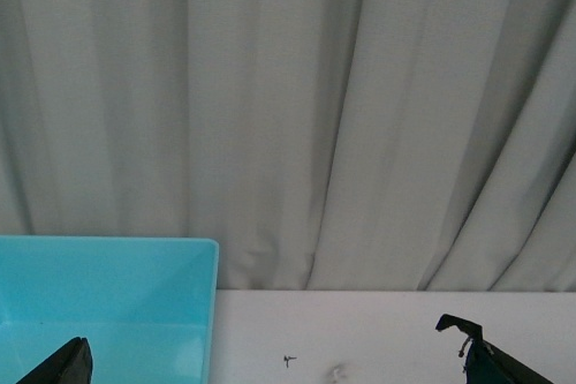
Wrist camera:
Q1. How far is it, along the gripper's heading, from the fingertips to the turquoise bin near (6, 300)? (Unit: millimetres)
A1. 303 mm

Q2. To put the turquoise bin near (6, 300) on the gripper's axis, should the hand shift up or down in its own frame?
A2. Down

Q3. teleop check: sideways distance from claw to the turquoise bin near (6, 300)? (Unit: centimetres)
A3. Left by 23.7 cm

